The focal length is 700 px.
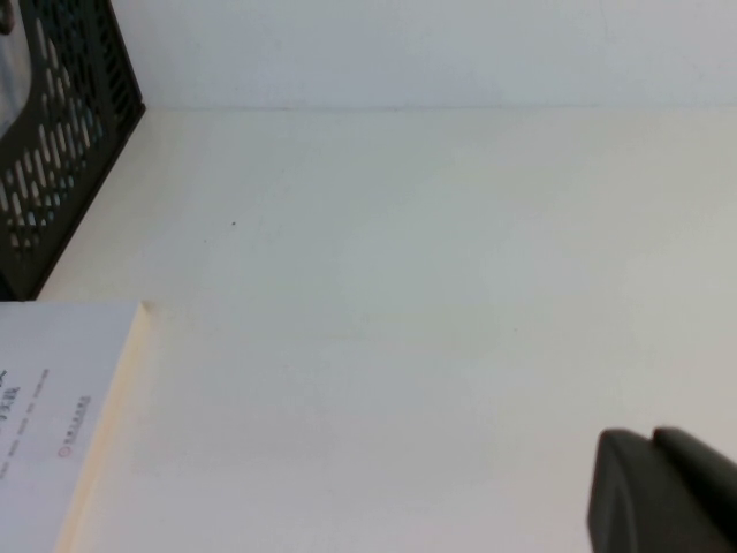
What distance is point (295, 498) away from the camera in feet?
1.16

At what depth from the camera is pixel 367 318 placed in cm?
43.6

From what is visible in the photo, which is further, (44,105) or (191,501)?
(44,105)

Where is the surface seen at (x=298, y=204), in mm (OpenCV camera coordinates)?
(-49, -65, 516)

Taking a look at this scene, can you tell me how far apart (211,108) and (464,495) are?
41.6 centimetres

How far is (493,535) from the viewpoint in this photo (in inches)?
13.28

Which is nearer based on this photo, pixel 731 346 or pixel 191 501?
pixel 191 501

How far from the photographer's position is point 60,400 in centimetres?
39.4

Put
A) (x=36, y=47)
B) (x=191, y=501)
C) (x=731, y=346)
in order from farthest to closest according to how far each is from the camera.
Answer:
(x=36, y=47) → (x=731, y=346) → (x=191, y=501)

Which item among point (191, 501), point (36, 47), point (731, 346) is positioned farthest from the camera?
point (36, 47)

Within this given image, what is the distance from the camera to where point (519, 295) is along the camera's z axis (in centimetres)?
44.6

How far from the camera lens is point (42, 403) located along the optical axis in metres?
0.39

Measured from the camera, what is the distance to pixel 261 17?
56.0 centimetres

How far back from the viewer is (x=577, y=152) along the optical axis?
549 mm

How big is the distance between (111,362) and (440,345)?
19.5 centimetres

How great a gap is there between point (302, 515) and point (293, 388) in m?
0.08

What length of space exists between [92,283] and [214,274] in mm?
79

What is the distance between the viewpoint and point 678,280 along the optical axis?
451mm

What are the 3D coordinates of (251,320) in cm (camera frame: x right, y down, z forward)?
(-7.1, 1.8, 43.7)

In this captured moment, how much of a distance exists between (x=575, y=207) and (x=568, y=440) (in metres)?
0.20

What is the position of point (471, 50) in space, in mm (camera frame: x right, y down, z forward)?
(86, -195, 566)

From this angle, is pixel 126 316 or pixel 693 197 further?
pixel 693 197

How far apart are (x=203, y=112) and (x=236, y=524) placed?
0.39 metres
